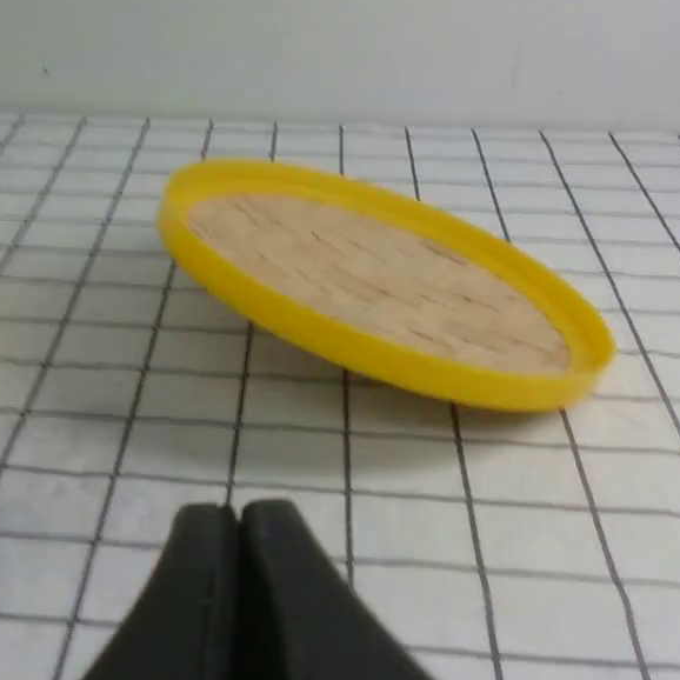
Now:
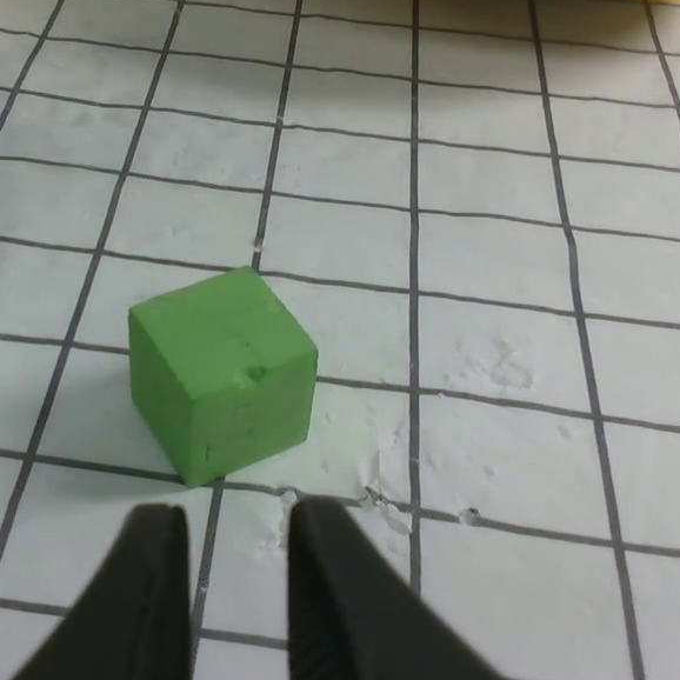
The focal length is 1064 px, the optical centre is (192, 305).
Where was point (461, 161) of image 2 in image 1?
[389, 509]
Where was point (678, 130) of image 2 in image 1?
[574, 469]
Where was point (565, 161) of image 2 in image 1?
[478, 505]
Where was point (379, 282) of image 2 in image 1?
hidden
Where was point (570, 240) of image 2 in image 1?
[484, 583]
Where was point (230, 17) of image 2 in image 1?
[185, 382]
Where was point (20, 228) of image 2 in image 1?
[4, 604]
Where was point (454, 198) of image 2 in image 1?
[383, 546]
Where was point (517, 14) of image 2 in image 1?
hidden
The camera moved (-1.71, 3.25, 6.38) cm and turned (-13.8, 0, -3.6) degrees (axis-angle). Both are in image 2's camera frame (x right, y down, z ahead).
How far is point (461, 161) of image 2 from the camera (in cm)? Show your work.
In image 1: (389, 509)
Lens distortion: small
Corrected for the turn = (389, 509) rotated by (13.8, 0, 3.6) degrees = (380, 262)
Disparity in y = 262 − 161 = 101 px
Pixels from centre = 262 − 305 = -43 px
Depth = (focal length × move down − pixels from centre × move ahead) / disparity = (1064 × 3.25 − (-43) × 6.38) / 101 = (3458 − (-274.34)) / 101 = 3732.34 / 101 = 37.0 cm
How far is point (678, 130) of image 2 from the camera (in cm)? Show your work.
In image 1: (574, 469)
Lens distortion: small
Corrected for the turn = (574, 469) rotated by (13.8, 0, 3.6) degrees = (567, 235)
Disparity in x = 567 − 678 = -111 px
Pixels from centre = 567 − 192 = 375 px
Depth = (focal length × move right − pixels from centre × move ahead) / disparity = (1064 × (-1.71) − 375 × 6.38) / (-111) = (-1819.44 − 2392.5) / (-111) = -4211.94 / (-111) = 37.9 cm
